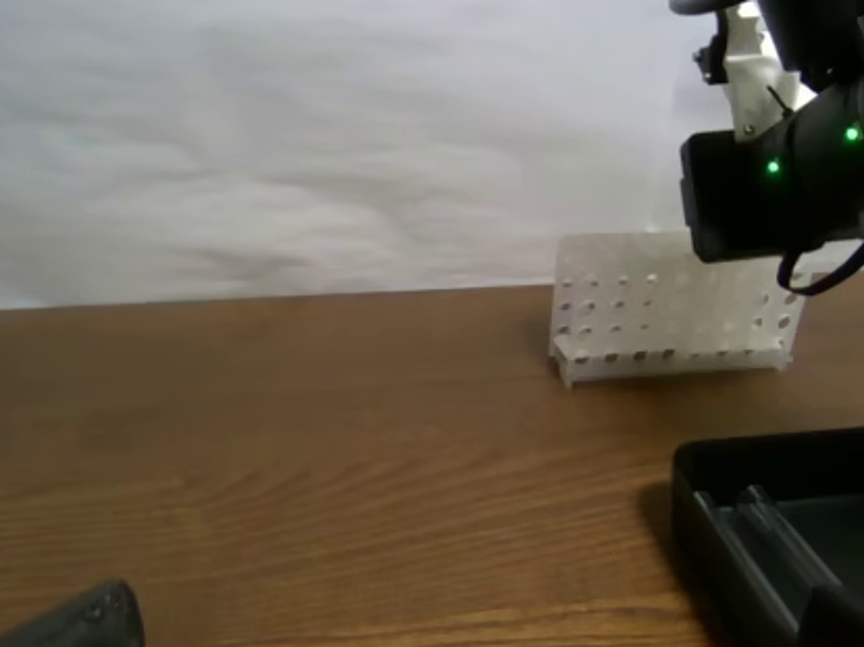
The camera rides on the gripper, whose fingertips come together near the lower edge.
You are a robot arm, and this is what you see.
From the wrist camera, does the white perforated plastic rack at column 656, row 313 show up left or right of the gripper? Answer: right
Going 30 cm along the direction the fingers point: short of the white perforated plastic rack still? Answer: yes
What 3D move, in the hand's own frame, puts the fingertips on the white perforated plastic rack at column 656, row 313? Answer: 12.3 cm to the right, 9.5 cm down, 37.5 cm forward
